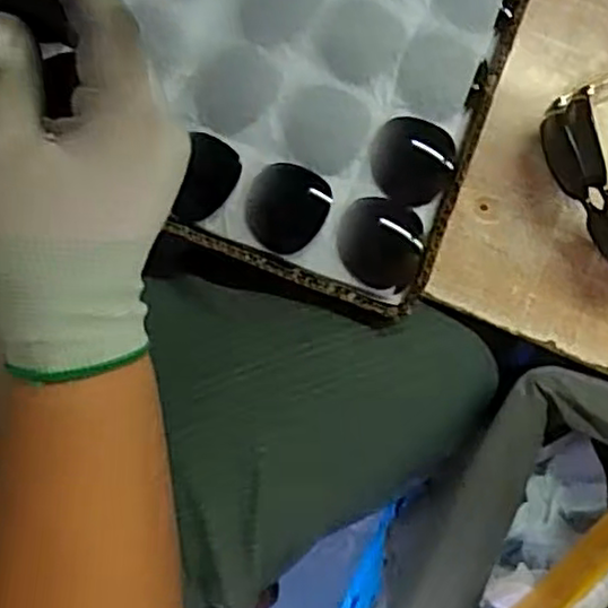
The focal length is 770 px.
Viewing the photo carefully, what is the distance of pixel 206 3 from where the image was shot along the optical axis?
0.529 metres

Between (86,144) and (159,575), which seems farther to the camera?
(159,575)

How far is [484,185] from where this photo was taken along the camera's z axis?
0.547 m

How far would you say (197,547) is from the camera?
0.503m

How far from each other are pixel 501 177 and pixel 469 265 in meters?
0.069

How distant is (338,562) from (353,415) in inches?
34.30

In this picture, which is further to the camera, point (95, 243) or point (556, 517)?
point (556, 517)

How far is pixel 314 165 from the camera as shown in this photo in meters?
0.515

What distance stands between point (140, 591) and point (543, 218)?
0.366 metres

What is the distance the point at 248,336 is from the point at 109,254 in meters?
0.227

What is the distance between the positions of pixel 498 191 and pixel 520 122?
0.175 ft

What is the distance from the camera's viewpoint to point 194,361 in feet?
1.692

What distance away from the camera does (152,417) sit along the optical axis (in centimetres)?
33.2

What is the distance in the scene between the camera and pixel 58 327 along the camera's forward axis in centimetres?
30.1

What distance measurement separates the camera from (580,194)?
1.693 feet

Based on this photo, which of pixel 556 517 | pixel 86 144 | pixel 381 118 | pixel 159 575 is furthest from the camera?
pixel 556 517

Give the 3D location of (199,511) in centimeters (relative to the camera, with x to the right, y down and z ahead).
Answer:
(-6.2, 12.3, 48.5)

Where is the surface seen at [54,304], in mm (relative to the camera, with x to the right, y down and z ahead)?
(-93, 0, 296)

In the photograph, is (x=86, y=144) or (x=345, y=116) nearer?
(x=86, y=144)

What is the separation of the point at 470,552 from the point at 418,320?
0.157 meters

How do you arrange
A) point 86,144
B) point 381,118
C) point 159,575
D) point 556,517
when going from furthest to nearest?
1. point 556,517
2. point 381,118
3. point 159,575
4. point 86,144

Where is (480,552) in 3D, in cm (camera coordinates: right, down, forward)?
(11.9, 16.4, 53.6)

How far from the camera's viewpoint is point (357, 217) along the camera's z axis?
1.686 feet
